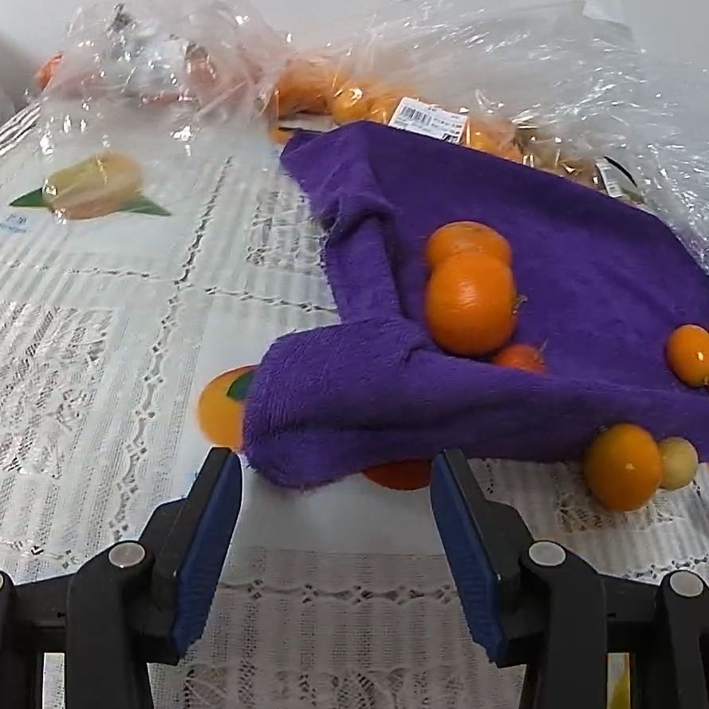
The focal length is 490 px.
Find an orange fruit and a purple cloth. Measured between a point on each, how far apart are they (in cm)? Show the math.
Orange fruit: at (470, 302), depth ≈ 17.7 cm
Purple cloth: at (341, 399), depth ≈ 13.8 cm
Gap across the image ≈ 5.7 cm
Depth gap = 17.7 - 13.8 = 3.9 cm
Straight-line distance = √(gap across the image² + depth gap²) = √(5.7² + 3.9²) = 6.9 cm
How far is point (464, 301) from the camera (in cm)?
17.8
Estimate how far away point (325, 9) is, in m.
0.38
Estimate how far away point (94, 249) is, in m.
0.20
